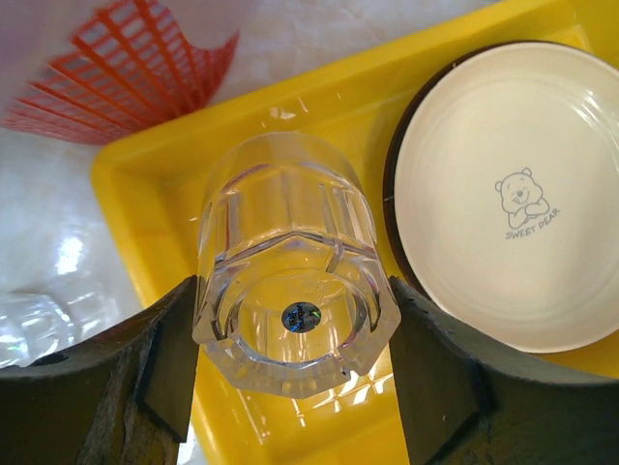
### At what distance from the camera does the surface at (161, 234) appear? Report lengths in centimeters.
22.7

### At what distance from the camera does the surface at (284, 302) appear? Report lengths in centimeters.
10.9

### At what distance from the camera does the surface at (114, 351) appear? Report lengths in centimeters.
7.9

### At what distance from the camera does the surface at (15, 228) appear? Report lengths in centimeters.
25.0

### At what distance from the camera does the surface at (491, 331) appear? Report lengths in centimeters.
24.3

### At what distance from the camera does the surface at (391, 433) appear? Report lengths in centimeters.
25.4

